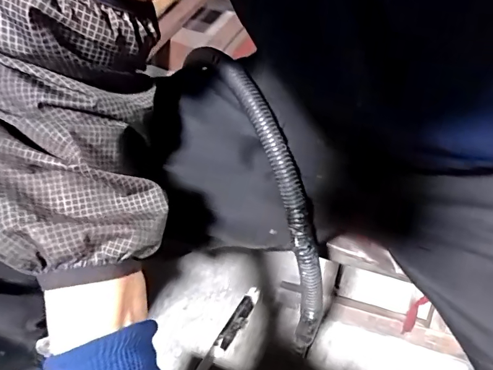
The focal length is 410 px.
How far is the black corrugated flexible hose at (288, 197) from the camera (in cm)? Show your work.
Endpoints: (198, 46), (316, 334)
Physical size: about 29.9 cm
Apparent size = sqrt((316 - 198)^2 + (334 - 46)^2) = 311 px
Distance from the camera = focal length * physical size / apparent size = 410 * 29.9 / 311 = 39.4 cm
